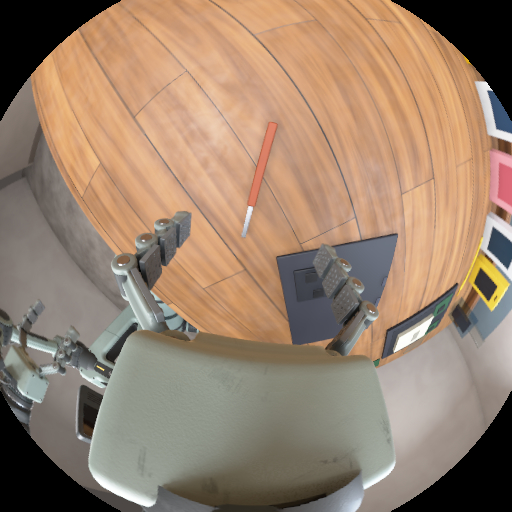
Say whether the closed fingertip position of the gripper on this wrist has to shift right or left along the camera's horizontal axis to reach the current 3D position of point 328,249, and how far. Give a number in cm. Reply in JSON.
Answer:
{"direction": "right", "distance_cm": 6.2}

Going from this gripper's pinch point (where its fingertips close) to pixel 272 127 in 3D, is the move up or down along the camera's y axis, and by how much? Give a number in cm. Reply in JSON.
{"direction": "up", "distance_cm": 16.9}

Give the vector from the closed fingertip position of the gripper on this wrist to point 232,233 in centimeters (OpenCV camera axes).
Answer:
(-4.2, -2.5, 16.0)

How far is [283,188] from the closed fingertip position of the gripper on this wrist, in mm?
151

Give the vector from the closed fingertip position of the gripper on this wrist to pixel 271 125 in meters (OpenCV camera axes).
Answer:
(0.022, -0.172, 0.051)

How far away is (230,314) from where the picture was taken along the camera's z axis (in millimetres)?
442

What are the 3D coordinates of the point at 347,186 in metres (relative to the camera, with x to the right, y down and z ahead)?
(0.155, -0.118, 0.251)

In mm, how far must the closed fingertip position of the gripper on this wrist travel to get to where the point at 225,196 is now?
155

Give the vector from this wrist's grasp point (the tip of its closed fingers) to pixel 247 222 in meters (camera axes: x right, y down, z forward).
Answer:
(-0.015, -0.041, 0.142)

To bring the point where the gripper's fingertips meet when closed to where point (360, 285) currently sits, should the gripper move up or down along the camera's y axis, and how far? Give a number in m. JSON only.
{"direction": "down", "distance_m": 0.036}

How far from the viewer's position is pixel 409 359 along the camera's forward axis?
3.852ft

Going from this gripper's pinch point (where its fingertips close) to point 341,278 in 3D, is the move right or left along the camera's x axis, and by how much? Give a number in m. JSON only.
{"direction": "right", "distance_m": 0.060}

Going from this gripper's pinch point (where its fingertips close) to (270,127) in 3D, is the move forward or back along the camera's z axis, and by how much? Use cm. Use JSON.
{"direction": "forward", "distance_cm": 5.3}

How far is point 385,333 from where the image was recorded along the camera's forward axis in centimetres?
54.7

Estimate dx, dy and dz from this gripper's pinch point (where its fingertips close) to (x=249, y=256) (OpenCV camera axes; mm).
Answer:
(-13, 16, 187)

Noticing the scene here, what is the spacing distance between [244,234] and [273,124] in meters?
0.19

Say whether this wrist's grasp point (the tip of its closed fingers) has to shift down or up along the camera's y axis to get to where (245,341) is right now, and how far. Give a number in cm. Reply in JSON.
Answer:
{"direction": "down", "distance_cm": 4.2}

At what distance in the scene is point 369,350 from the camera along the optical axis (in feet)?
2.08
